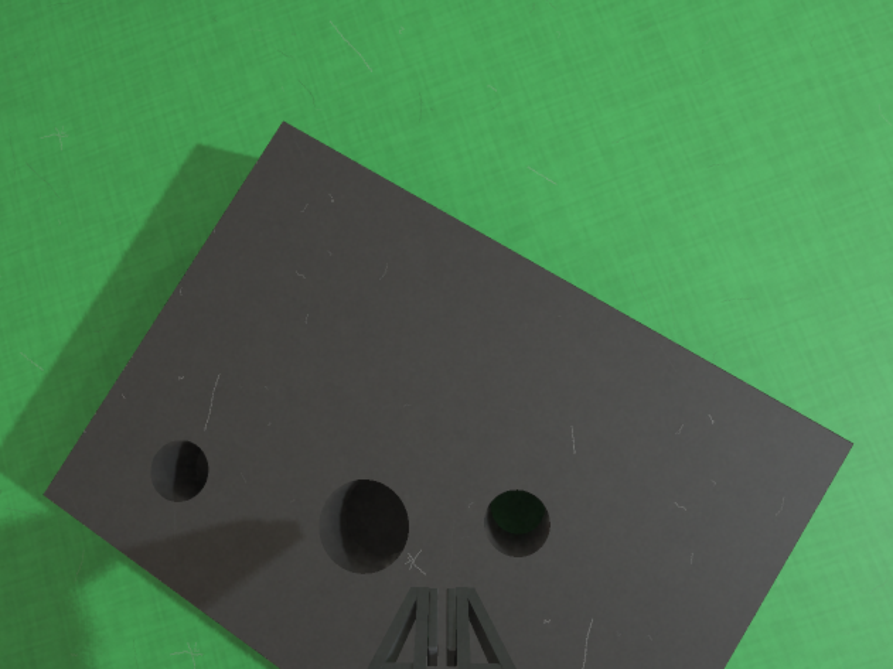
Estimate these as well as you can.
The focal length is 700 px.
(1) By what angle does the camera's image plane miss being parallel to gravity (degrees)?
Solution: 80 deg
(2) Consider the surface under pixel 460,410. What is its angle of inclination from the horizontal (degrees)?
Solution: 0 deg
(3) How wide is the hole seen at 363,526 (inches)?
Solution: 1 inch
